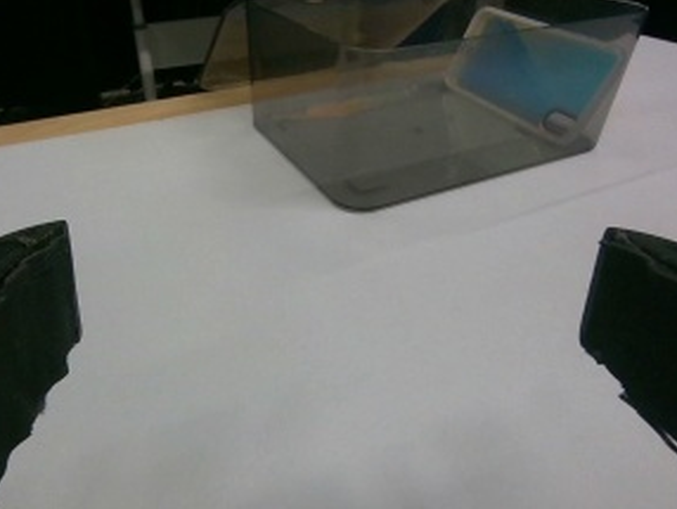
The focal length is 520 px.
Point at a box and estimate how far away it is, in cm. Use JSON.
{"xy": [436, 76], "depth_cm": 28.1}
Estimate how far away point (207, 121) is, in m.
0.430
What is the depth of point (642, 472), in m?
0.180
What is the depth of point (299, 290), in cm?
26.0
